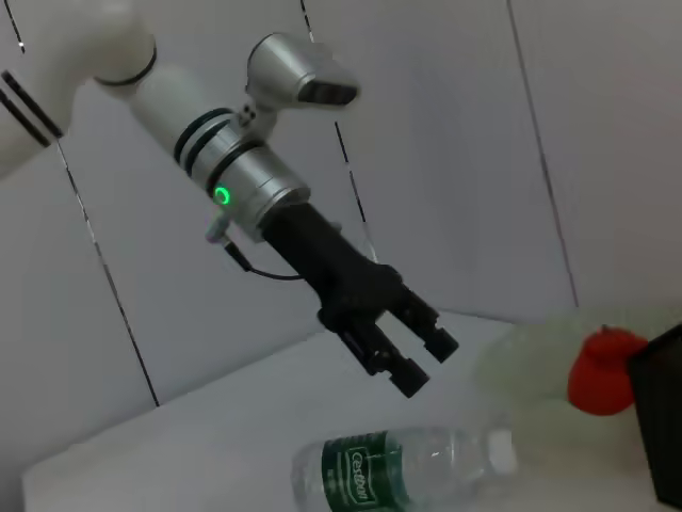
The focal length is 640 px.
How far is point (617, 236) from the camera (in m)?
0.656
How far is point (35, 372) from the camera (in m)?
0.871
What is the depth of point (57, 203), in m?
0.868
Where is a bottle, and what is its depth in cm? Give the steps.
Position in the image: (408, 469)
Opposite edges: (291, 478), (516, 462)
Size in the image = √((516 − 291)² + (478 − 462)²) = 226 px
Actual size ≈ 18.0 cm
Depth = focal length × actual size / size in the image = 640 × 18.0 / 226 = 51.0 cm
